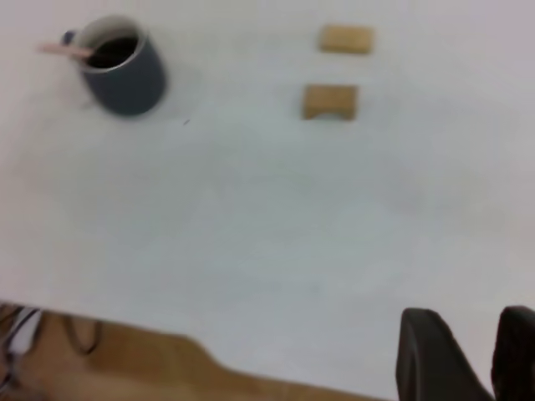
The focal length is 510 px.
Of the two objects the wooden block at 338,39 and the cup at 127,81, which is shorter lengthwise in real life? the wooden block
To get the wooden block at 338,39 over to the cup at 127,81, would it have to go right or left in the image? left
